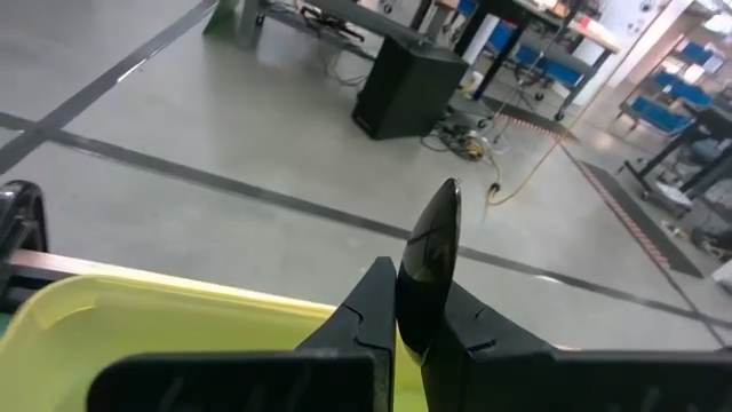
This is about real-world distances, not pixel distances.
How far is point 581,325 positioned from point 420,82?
155.1cm

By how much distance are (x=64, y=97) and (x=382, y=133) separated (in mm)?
1540

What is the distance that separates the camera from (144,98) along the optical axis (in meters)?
1.665

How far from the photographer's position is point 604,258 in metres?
2.461

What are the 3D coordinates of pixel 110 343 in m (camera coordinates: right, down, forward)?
(-0.118, 0.061, 0.167)

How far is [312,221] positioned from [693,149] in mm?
4356

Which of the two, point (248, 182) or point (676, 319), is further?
point (676, 319)

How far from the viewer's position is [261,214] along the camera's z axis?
1.464m

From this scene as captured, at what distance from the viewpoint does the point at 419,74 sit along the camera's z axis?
2097 millimetres

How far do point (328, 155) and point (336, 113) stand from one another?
482 millimetres

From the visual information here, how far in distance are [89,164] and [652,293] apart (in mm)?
3101

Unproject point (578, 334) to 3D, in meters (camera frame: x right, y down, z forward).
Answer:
(1.000, 0.599, 1.759)

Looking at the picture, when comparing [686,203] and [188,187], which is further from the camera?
[686,203]

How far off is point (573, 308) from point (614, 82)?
4870 mm

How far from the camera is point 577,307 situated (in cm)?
191.5

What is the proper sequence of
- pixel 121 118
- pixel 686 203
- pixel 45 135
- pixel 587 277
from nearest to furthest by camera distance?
pixel 45 135 < pixel 121 118 < pixel 587 277 < pixel 686 203

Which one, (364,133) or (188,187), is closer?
(188,187)

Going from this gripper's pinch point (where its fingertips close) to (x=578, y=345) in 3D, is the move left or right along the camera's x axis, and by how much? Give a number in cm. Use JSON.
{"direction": "right", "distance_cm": 95.7}

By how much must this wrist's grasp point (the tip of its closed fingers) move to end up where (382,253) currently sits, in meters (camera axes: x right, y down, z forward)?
(0.047, 0.170, 1.489)

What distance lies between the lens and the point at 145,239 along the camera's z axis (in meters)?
1.174

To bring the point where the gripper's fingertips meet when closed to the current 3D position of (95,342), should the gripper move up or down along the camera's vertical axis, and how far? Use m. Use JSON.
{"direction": "down", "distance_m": 0.041}

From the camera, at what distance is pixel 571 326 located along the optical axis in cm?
178.3

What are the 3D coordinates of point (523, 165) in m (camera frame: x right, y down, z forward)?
(1.272, -0.364, 3.055)

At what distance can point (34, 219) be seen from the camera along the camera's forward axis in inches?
8.11

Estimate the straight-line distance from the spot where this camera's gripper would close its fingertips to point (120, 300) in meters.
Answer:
0.127

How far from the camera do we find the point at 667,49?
16.005 ft

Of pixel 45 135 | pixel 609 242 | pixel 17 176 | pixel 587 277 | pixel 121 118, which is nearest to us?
pixel 17 176
